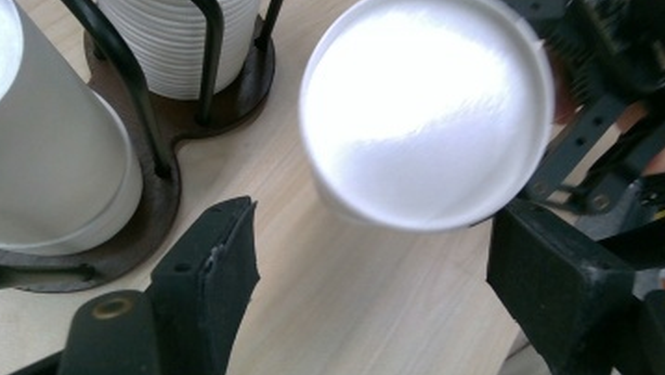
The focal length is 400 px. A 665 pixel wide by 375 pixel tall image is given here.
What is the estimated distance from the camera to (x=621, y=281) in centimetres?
6.5

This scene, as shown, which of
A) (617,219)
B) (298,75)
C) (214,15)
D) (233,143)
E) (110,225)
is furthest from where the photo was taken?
(617,219)

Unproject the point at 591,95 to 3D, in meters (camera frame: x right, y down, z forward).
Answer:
(0.101, -0.036, 0.157)

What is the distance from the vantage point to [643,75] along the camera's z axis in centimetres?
14.8

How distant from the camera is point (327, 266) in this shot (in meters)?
0.26

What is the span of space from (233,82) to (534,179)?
0.18 meters

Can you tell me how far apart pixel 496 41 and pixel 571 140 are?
0.269 ft

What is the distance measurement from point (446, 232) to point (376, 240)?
0.06m

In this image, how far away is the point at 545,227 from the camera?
3.21 inches

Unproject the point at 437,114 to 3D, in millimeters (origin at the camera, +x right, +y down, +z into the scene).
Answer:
(25, -17, 96)

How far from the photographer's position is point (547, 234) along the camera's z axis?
0.08 m

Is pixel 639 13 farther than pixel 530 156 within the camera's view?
Yes

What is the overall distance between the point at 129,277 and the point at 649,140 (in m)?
0.24

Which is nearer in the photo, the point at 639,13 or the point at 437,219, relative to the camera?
the point at 437,219

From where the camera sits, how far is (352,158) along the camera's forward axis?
9.5 centimetres

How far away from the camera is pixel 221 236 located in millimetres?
81

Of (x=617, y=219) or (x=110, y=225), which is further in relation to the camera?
(x=617, y=219)

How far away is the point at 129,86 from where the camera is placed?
127 millimetres

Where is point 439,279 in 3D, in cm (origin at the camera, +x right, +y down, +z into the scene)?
(7.4, 6.4, 27.9)

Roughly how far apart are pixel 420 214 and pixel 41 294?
205mm

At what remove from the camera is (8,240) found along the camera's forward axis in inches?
5.87

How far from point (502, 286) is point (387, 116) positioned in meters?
0.05

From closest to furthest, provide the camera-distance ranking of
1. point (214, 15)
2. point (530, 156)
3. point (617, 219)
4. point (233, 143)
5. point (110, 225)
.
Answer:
1. point (530, 156)
2. point (214, 15)
3. point (110, 225)
4. point (233, 143)
5. point (617, 219)
